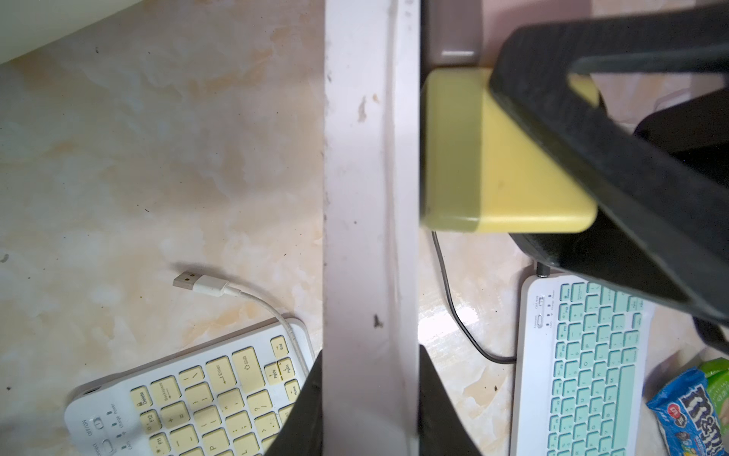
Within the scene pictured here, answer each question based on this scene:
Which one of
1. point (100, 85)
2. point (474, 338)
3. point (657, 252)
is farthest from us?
point (474, 338)

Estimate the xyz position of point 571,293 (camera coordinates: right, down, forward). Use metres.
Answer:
(0.184, 0.063, 0.229)

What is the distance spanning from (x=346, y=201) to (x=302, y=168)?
0.419 feet

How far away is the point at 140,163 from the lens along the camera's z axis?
0.517 feet

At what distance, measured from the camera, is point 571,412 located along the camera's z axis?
0.791ft

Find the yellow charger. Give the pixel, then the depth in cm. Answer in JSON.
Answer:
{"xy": [493, 157], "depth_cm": 6.4}

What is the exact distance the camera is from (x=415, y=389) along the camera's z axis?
0.061 meters

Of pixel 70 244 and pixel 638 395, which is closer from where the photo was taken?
pixel 70 244

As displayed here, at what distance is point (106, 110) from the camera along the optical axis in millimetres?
152

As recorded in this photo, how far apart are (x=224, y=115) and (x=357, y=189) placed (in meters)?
0.149

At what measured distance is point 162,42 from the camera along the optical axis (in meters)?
0.155

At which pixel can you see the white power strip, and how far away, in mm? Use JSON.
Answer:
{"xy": [366, 197], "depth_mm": 60}

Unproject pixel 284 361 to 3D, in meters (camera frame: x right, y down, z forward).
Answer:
(-0.061, 0.097, 0.185)

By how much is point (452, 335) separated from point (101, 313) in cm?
24.7

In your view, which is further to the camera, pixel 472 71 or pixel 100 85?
pixel 100 85

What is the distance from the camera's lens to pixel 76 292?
6.13 inches

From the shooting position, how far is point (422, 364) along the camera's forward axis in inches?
3.21

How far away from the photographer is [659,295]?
7.9 cm

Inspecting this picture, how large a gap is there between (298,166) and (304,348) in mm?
124
